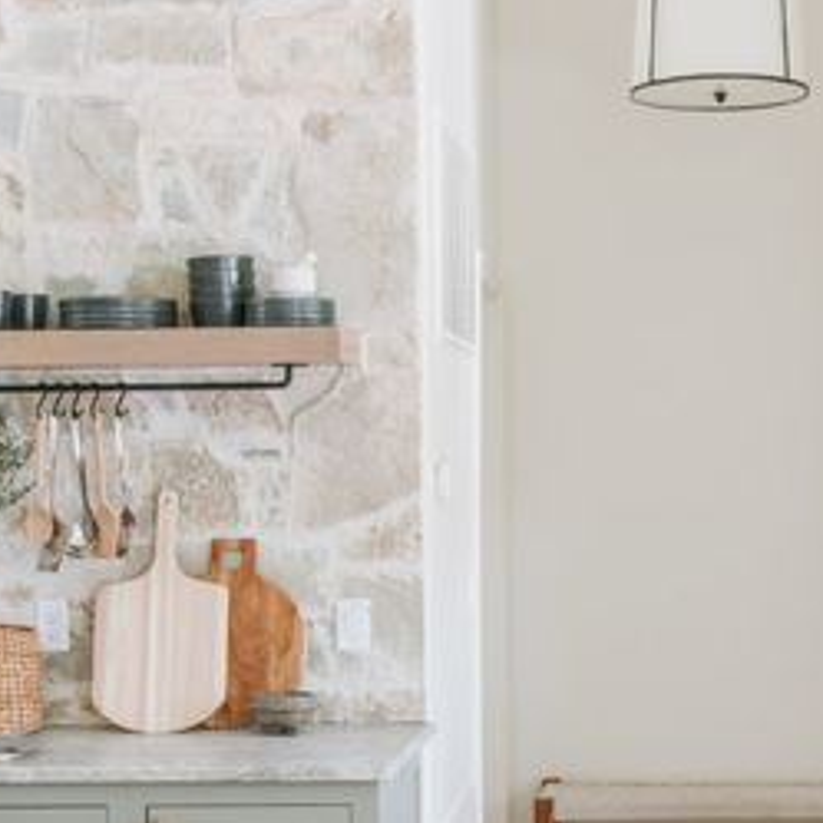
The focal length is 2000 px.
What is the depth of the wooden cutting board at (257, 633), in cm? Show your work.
Edge pixels: (233, 538), (248, 725)
Real size ≈ 38.8 cm
Size in pixels = √((248 − 233)² + (725 − 538)²) = 188 px
Depth = focal length × real size ÷ size in pixels = 2000 × 38.8 ÷ 188 = 412.8 cm
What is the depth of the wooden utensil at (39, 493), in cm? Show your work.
Edge pixels: (43, 398), (40, 566)
Real size ≈ 34.5 cm
Size in pixels = √((43 − 40)² + (566 − 398)²) = 168 px
Depth = focal length × real size ÷ size in pixels = 2000 × 34.5 ÷ 168 = 410.7 cm
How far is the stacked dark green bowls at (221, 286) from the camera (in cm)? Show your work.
Edge pixels: (221, 253), (221, 327)
Real size ≈ 14.6 cm
Size in pixels = 327 − 253 = 74 px
Depth = focal length × real size ÷ size in pixels = 2000 × 14.6 ÷ 74 = 394.6 cm
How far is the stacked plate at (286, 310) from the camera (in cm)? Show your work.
Edge pixels: (251, 310), (336, 312)
Real size ≈ 16.7 cm
Size in pixels = √((336 − 251)² + (312 − 310)²) = 85 px
Depth = focal length × real size ÷ size in pixels = 2000 × 16.7 ÷ 85 = 392.9 cm
